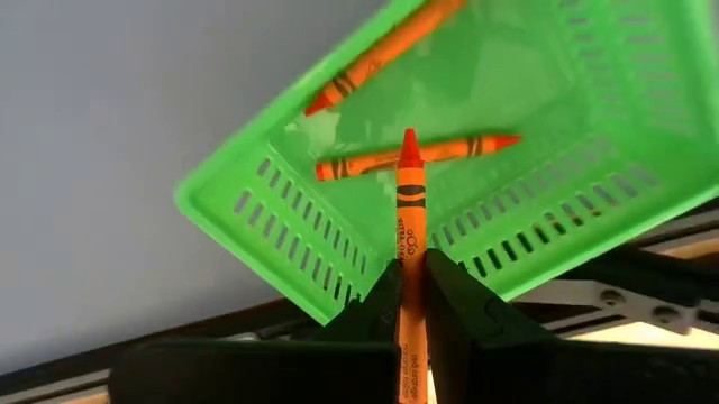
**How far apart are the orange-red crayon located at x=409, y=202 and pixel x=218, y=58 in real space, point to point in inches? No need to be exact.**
4 inches.

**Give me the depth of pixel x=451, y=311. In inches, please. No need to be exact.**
3 inches.

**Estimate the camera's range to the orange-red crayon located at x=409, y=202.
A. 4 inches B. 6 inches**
A

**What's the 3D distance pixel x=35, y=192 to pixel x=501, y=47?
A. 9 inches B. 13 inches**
A

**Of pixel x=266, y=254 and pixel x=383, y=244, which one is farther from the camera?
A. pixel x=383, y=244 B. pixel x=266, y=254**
A

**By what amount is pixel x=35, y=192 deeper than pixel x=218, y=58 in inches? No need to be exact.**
1 inch.

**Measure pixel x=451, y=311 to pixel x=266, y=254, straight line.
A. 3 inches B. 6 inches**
A

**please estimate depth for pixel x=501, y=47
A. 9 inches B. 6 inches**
B

